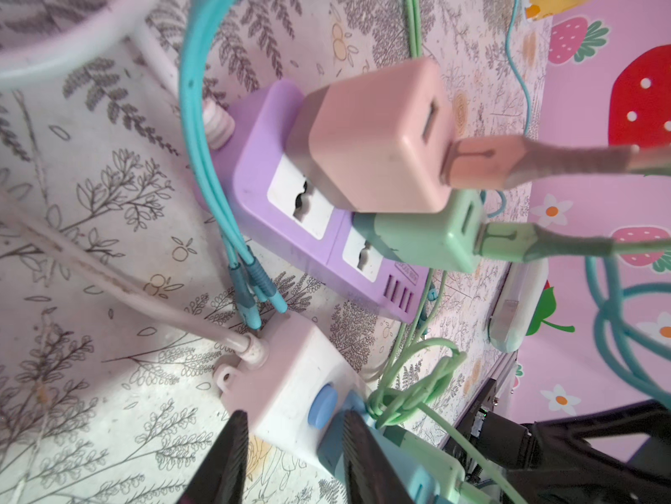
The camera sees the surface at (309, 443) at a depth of 13.5 centimeters.
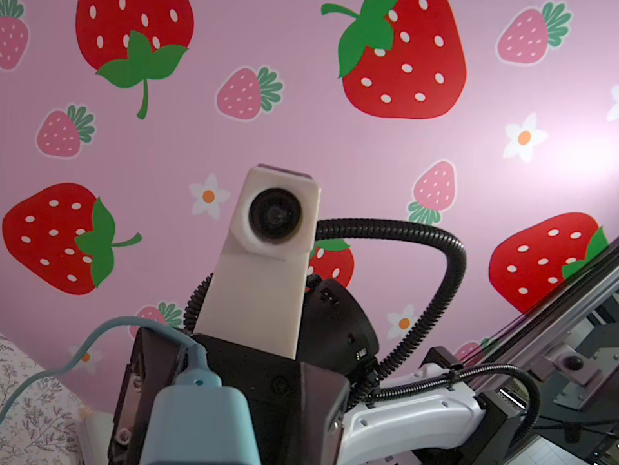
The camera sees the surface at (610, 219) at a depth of 82.3 centimeters.
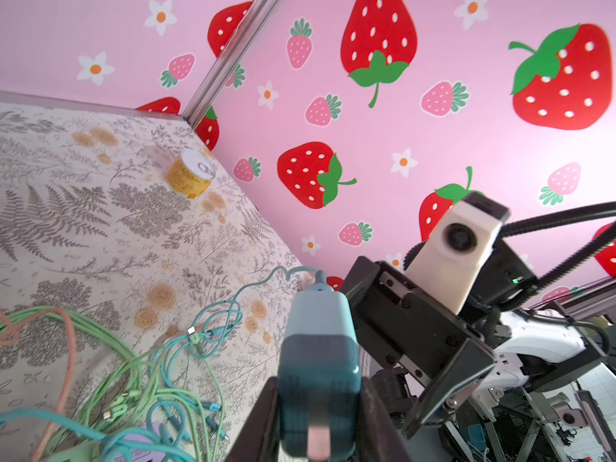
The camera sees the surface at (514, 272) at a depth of 22.7 centimeters.
